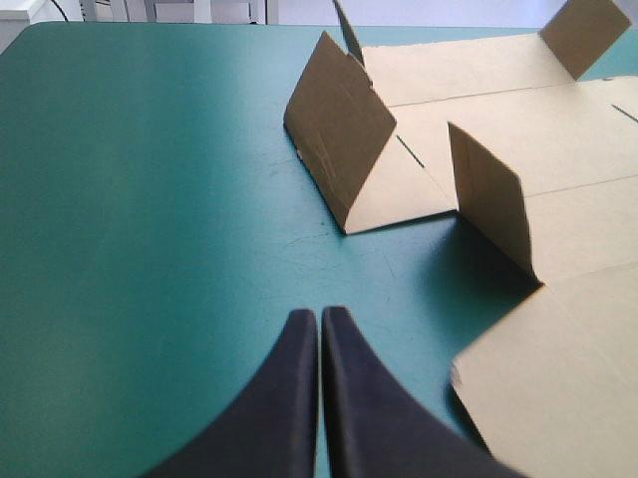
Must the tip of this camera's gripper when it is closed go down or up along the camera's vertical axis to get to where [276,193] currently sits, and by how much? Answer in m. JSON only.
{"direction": "up", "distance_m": 0.049}

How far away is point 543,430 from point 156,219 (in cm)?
29.7

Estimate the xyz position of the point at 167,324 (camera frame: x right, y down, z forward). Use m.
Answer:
(-0.093, 0.069, 0.312)

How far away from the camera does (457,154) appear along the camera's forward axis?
0.372 m

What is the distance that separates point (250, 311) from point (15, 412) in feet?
0.451

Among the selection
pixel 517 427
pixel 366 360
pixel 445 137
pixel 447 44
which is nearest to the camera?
pixel 366 360

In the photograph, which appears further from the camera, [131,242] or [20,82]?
[20,82]

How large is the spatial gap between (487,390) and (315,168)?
0.229m

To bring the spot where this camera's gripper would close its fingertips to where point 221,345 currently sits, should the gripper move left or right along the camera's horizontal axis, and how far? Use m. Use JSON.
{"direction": "left", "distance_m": 0.059}

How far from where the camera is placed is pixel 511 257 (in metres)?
0.368

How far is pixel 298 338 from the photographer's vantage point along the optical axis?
0.325ft

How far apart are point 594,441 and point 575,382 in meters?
0.035

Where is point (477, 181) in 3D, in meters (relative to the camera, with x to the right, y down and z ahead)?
(0.119, -0.024, 0.362)

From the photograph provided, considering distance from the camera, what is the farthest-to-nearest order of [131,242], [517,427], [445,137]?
[445,137] → [131,242] → [517,427]

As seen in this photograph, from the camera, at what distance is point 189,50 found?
2.062ft

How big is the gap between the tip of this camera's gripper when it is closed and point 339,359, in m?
0.030

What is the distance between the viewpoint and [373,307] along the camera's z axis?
330 millimetres

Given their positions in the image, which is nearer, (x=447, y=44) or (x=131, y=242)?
(x=131, y=242)

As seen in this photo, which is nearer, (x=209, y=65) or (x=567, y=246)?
(x=567, y=246)

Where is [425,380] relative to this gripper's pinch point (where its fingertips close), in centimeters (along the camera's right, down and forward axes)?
(6.3, 6.6, 17.0)

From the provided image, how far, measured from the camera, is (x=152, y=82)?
0.558 m

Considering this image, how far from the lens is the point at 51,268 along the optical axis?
1.125ft

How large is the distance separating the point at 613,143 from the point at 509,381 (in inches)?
13.06

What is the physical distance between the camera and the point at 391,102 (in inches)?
21.73

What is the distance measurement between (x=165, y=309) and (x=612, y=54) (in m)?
0.674

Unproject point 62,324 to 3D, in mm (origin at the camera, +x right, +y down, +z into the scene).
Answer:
(-157, 68, 309)

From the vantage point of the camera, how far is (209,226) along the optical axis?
0.383 metres
